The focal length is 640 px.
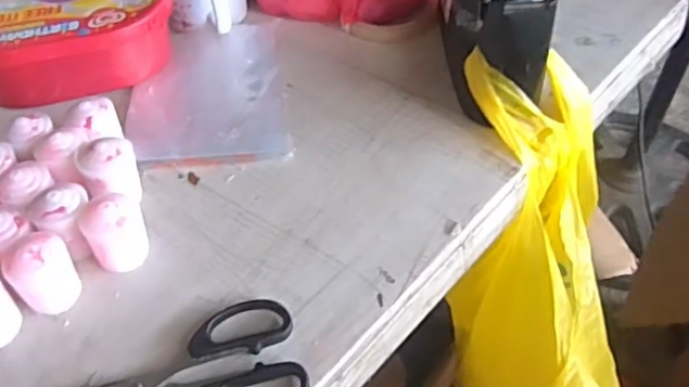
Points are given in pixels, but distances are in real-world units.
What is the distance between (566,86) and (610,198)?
94.7 centimetres

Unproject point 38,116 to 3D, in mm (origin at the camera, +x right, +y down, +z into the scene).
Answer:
(-233, -59, 469)

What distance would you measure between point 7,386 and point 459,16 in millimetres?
425

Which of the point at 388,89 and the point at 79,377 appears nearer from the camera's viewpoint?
the point at 79,377

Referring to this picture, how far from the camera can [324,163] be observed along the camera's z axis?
489mm

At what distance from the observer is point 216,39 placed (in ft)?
1.97

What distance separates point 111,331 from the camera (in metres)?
0.40

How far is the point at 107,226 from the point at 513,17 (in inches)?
12.00

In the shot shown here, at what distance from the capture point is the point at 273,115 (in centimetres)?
52.8

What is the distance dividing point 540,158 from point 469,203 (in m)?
0.08

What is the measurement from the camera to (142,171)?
1.579 feet

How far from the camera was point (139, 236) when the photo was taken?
1.385 feet

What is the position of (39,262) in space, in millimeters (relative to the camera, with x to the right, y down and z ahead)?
(-188, 43, 381)

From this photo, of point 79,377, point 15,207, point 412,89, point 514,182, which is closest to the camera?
point 79,377

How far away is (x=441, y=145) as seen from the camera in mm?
502

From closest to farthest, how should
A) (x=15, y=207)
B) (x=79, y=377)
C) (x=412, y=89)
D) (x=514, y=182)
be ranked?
(x=79, y=377)
(x=15, y=207)
(x=514, y=182)
(x=412, y=89)

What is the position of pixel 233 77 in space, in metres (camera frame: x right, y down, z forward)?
(-0.099, -0.104, 0.564)

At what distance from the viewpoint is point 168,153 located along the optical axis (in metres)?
0.49

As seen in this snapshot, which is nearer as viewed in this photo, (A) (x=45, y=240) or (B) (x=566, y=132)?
(A) (x=45, y=240)

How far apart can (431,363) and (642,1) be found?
0.47 meters

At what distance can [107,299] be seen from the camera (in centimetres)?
41.0

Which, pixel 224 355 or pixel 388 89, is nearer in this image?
pixel 224 355
